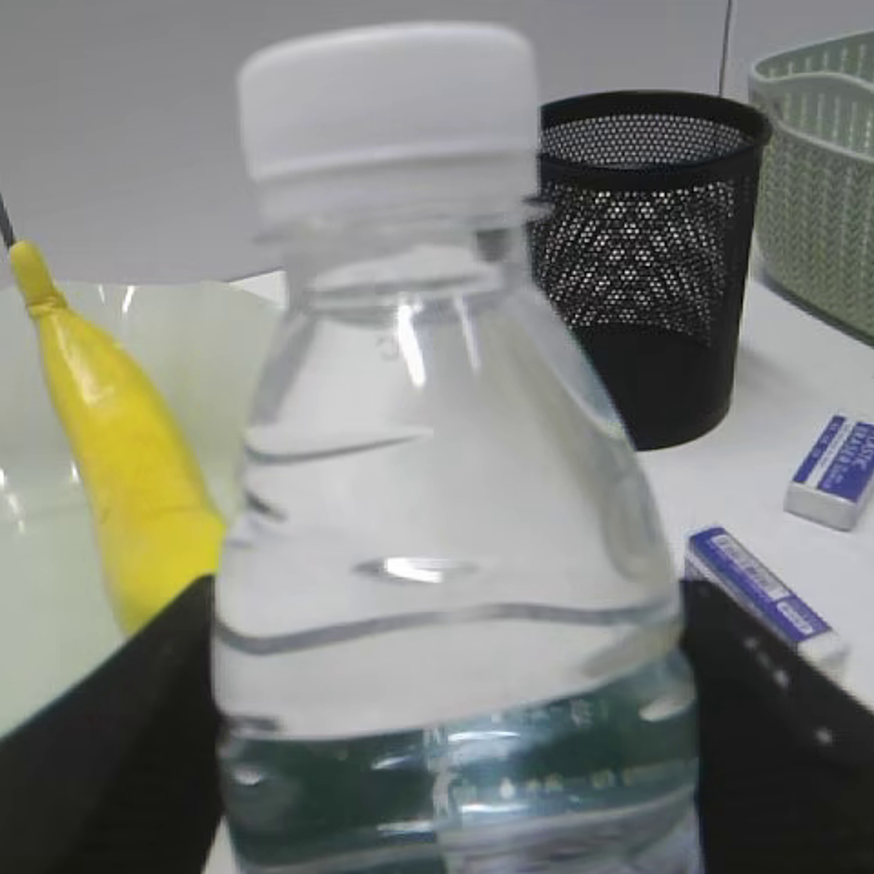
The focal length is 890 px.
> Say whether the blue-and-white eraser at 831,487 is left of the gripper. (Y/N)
N
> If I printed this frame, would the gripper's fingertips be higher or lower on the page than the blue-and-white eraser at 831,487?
lower
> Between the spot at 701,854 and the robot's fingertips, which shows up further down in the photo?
the spot at 701,854
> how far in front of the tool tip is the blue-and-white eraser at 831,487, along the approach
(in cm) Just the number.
14.4
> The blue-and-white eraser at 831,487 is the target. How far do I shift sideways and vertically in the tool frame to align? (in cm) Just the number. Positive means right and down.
11.5, 4.4
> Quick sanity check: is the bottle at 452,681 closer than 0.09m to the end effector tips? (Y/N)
Y
